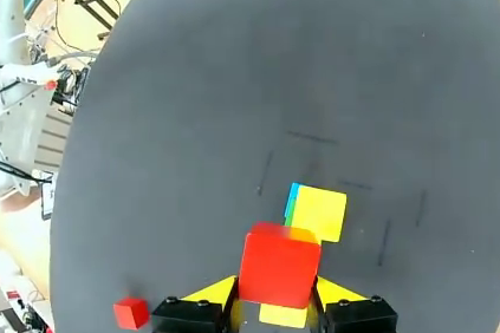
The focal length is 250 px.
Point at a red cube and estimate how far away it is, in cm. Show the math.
Pixel: (281, 255)
Edges: (243, 259), (317, 272)
Apparent size = sqrt((317 - 243)**2 + (272 - 259)**2) = 75 px
True size ~ 3.0 cm
Distance = focal length * true size / apparent size = 250 * 3.0 / 75 = 10.0 cm
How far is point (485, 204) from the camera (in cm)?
21.4
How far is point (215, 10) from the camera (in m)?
0.268
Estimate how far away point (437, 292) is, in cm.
21.4
